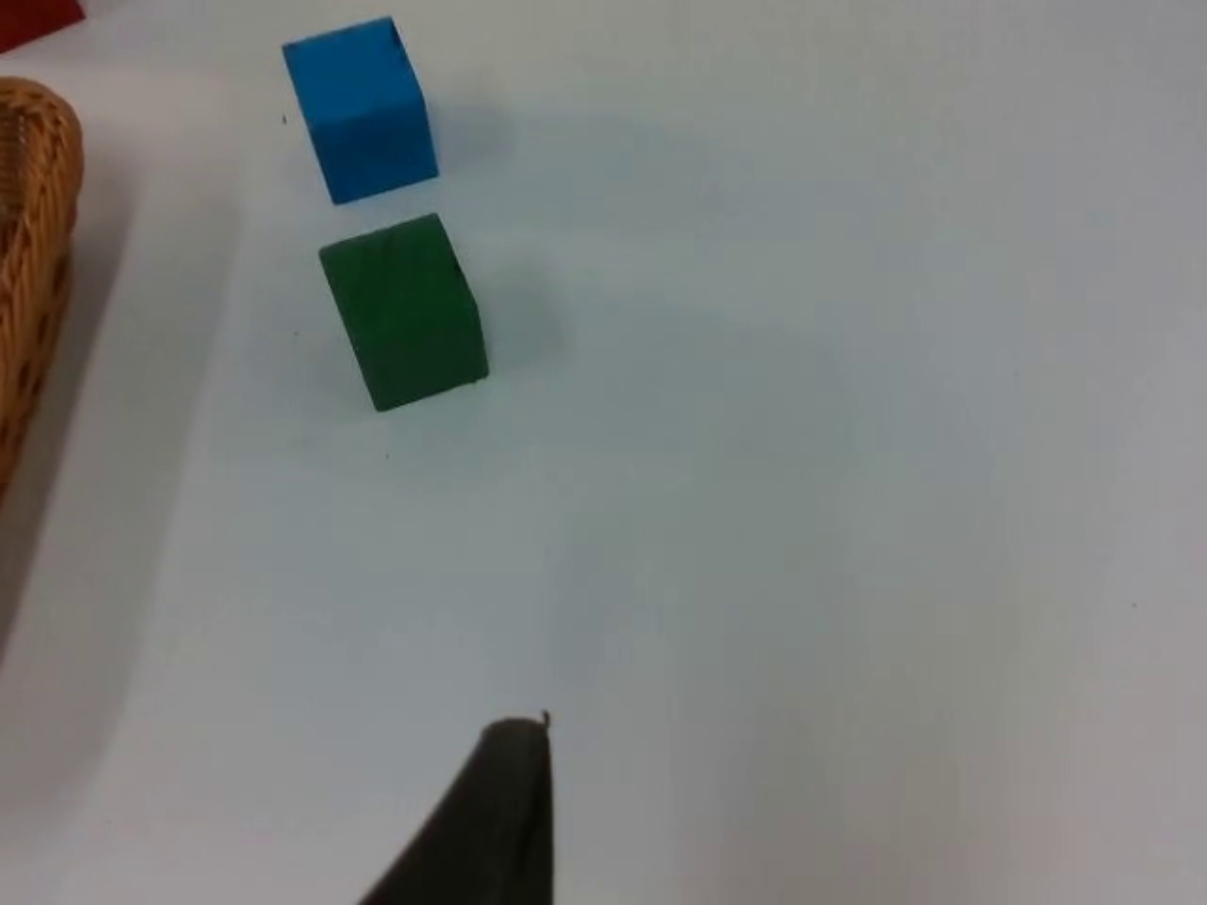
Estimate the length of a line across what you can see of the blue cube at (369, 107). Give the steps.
Actual size ≈ 4.8 cm
Edge pixels: (308, 128), (420, 90)
Size in the image = √((420 − 308)² + (128 − 90)²) = 118 px
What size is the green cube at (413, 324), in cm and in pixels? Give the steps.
Actual size ≈ 6.7 cm
Edge pixels: (379, 230), (438, 393)
Size in the image = √((438 − 379)² + (393 − 230)²) = 173 px
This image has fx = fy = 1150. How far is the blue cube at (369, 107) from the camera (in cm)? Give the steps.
Depth = focal length × actual size ÷ size in the image = 1150 × 4.8 ÷ 118 = 46.8 cm
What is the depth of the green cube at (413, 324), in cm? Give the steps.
Depth = focal length × actual size ÷ size in the image = 1150 × 6.7 ÷ 173 = 44.5 cm
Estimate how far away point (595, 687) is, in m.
0.415
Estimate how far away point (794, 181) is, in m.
0.516
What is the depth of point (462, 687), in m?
0.415
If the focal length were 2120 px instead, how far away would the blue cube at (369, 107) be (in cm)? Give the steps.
Depth = focal length × actual size ÷ size in the image = 2120 × 4.8 ÷ 118 = 86.2 cm
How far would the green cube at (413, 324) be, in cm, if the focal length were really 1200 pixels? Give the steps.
Depth = focal length × actual size ÷ size in the image = 1200 × 6.7 ÷ 173 = 46.5 cm
